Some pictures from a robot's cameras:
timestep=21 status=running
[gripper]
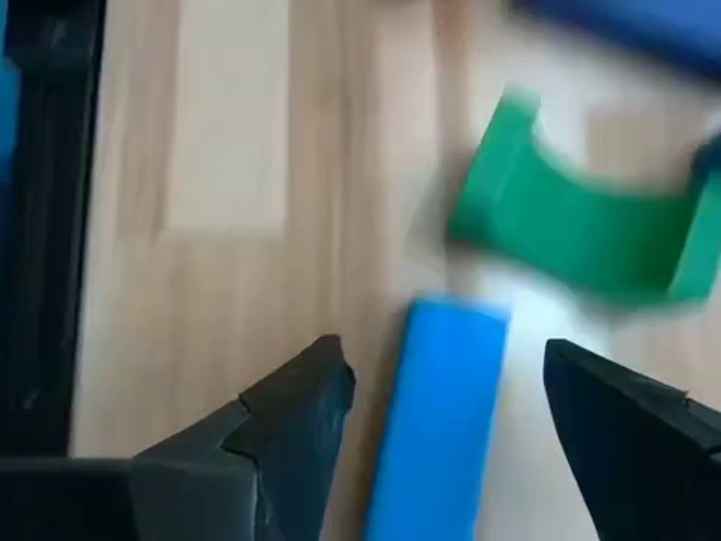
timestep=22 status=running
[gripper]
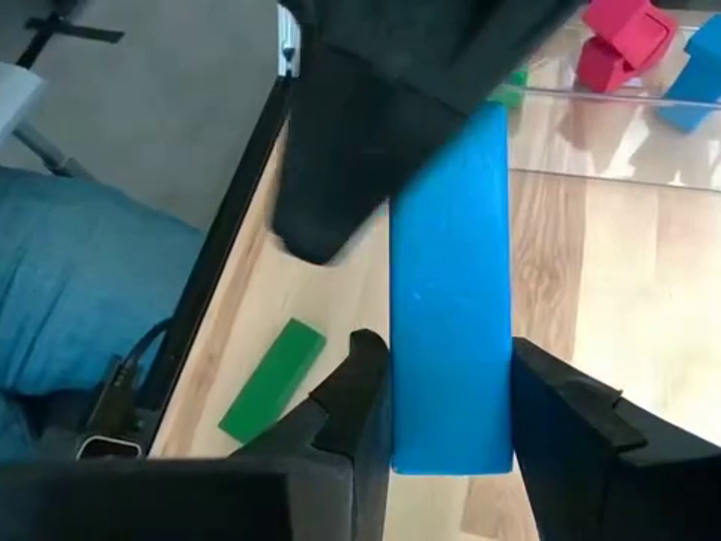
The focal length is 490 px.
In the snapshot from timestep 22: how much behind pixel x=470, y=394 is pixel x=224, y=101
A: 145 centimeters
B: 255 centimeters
A: 145 centimeters
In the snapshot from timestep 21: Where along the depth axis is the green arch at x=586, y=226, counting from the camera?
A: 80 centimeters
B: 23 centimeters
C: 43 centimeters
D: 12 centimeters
D: 12 centimeters
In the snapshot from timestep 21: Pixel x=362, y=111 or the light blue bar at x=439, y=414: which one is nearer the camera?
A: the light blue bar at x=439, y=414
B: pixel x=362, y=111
A: the light blue bar at x=439, y=414
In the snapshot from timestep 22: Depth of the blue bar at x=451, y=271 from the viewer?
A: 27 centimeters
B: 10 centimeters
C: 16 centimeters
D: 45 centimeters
B: 10 centimeters
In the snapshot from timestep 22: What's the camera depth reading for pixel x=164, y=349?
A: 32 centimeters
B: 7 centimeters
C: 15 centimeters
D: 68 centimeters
A: 32 centimeters
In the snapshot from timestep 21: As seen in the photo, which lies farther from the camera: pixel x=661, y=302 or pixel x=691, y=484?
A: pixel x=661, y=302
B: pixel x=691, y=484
A: pixel x=661, y=302
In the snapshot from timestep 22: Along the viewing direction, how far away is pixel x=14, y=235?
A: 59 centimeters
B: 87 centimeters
A: 59 centimeters
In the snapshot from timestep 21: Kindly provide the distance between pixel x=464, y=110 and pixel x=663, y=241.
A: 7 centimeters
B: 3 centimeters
A: 7 centimeters
